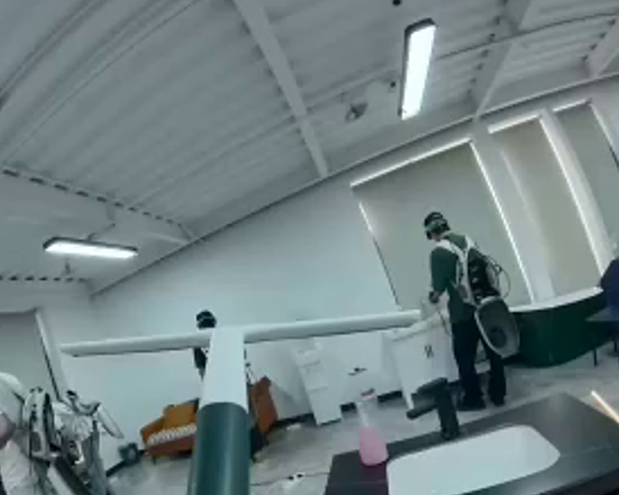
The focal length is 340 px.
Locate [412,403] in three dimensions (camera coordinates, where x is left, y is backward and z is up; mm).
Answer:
(-1096, -3247, -1503)

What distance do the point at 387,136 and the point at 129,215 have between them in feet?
9.452

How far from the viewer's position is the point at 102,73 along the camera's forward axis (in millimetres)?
1619

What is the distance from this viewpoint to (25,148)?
1717mm

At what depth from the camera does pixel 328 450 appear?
8.991ft

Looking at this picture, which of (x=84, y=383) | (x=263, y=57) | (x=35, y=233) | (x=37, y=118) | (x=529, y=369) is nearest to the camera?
(x=37, y=118)

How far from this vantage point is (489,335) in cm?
254.5

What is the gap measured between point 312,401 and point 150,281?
2.729 metres

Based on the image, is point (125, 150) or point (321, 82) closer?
point (125, 150)

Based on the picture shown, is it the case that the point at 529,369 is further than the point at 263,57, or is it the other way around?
the point at 529,369

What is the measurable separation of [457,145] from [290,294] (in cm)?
266.0

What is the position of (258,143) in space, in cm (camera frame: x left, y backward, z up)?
(43.3, -314.1, 95.7)

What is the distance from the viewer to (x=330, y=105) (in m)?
3.043

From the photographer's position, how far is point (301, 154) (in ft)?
12.211

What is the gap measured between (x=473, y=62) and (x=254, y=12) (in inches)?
96.18

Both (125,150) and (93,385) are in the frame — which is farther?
(93,385)

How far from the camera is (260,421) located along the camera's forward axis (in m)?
3.372

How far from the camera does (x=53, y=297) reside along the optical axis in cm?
373.7

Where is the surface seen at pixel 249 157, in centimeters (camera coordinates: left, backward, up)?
(54.8, -331.1, 88.3)

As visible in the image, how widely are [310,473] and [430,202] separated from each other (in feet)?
10.368

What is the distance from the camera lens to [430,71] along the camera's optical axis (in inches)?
121.16

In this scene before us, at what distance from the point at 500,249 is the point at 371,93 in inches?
92.58

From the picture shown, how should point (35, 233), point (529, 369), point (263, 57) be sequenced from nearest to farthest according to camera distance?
point (263, 57), point (35, 233), point (529, 369)
